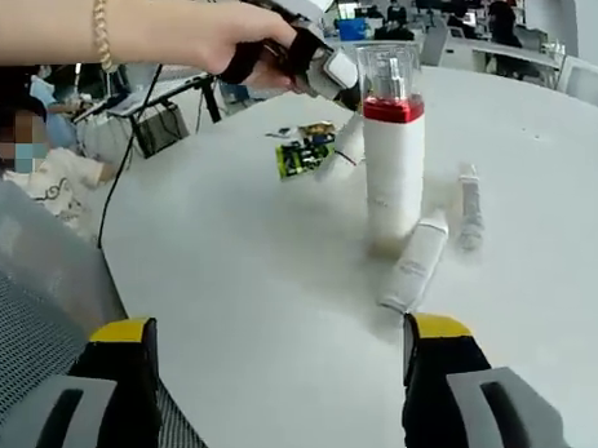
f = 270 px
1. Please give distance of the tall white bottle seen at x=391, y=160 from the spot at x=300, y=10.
roughly 15.1 cm
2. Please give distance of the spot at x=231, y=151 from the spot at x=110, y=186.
roughly 29.2 cm
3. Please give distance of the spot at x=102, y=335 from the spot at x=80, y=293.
roughly 21.0 cm
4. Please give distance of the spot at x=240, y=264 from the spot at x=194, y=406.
roughly 14.2 cm
